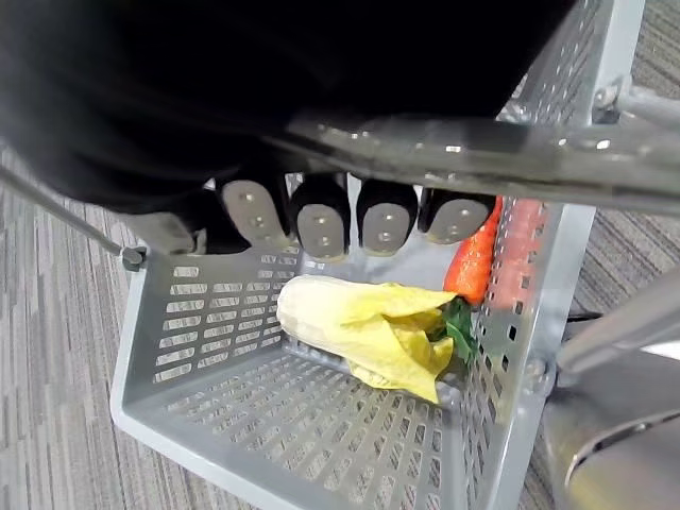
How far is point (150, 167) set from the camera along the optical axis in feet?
0.19

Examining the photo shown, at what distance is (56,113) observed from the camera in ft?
0.16

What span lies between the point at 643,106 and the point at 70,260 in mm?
1084

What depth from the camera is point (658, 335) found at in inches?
2.83

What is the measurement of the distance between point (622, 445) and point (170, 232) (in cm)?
12.7

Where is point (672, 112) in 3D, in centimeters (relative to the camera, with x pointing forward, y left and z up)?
(8.7, -9.5, 4.3)

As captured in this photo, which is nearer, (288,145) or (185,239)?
(288,145)

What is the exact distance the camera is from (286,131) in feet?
0.19

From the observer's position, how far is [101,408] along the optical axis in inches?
26.27

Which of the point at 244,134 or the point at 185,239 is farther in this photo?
the point at 185,239

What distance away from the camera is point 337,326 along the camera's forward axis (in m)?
0.32

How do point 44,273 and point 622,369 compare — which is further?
point 44,273

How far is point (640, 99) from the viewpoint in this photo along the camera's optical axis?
0.10 metres

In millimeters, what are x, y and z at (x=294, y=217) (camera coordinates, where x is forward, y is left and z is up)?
(84, 10, 13)

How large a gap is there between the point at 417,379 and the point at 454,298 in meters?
0.09

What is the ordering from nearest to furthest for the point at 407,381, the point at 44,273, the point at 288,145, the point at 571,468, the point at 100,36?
the point at 100,36, the point at 288,145, the point at 571,468, the point at 407,381, the point at 44,273

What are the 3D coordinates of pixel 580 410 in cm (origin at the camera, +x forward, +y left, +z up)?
(9.4, -7.3, -4.2)

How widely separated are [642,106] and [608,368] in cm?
8.2

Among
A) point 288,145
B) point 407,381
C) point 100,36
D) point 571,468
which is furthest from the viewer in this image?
point 407,381

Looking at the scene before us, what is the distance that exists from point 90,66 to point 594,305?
0.50 m

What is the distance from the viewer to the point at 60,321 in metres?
0.79

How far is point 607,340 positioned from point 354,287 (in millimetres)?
256

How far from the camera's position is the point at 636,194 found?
45 millimetres
